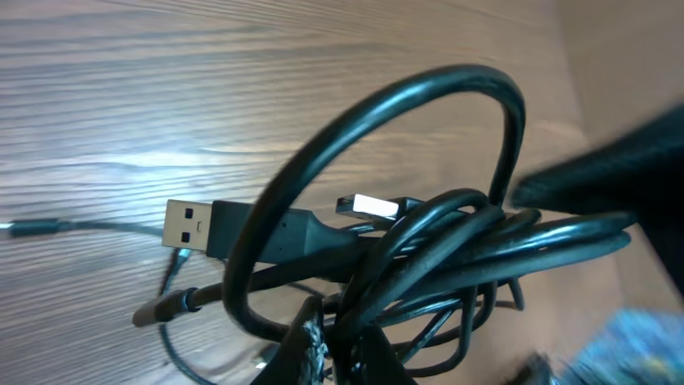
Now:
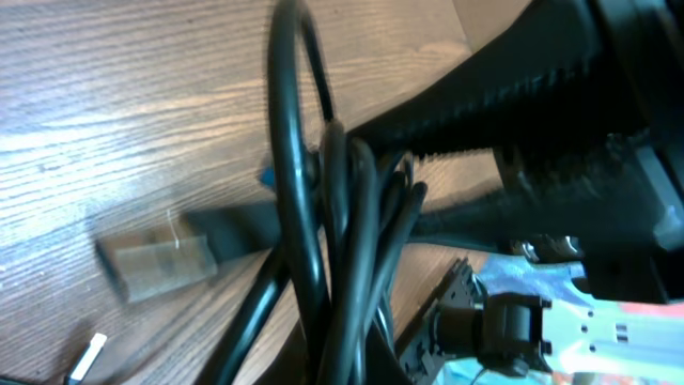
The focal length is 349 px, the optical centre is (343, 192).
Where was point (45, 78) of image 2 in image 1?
[214, 111]
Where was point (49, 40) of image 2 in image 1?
[224, 81]
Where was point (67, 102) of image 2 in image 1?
[224, 132]
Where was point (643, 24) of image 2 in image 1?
out of view
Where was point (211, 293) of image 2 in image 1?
hidden
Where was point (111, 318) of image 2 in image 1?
[210, 328]
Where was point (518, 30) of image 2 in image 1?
moved
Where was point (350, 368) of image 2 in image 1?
on the gripper
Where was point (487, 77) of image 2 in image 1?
moved
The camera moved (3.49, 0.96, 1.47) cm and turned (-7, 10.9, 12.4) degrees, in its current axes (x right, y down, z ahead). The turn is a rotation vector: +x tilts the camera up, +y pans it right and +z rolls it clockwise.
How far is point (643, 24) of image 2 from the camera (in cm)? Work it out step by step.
Same point in image 1: out of view, so can't triangulate
Depth: about 8.5 cm
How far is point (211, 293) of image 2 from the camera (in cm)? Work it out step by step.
Same point in image 1: hidden, so can't triangulate
Depth: about 30.8 cm
